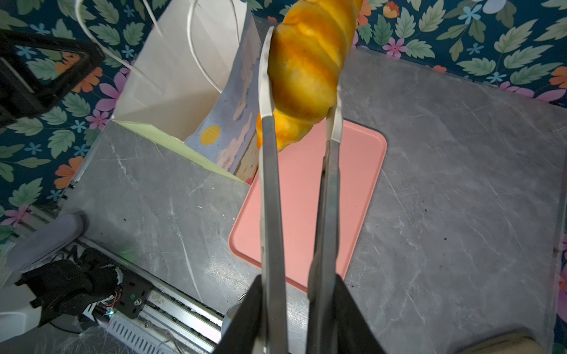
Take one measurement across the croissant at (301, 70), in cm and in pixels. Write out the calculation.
True size ≈ 4.5 cm
Edges: (268, 62), (338, 80)
Apparent size = √((338 − 268)² + (80 − 62)²) = 72 px
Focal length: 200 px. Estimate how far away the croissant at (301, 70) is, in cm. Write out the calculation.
Depth = focal length × true size / apparent size = 200 × 4.5 / 72 = 12.5 cm
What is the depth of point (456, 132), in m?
0.483
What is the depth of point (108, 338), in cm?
43.5
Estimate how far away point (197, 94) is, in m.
0.378
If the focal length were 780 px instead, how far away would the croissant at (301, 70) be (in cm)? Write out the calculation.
Depth = focal length × true size / apparent size = 780 × 4.5 / 72 = 48.8 cm
